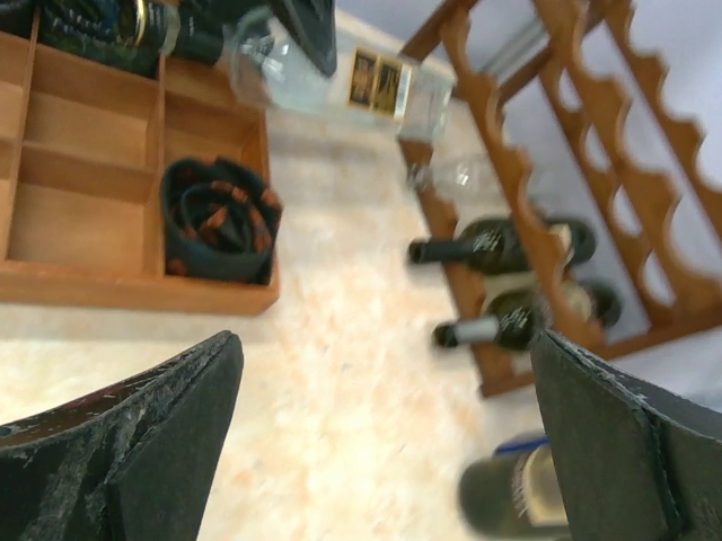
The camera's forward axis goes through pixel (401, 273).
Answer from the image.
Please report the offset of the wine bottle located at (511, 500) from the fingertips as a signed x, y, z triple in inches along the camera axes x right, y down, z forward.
(3.8, 6.8, 10.3)

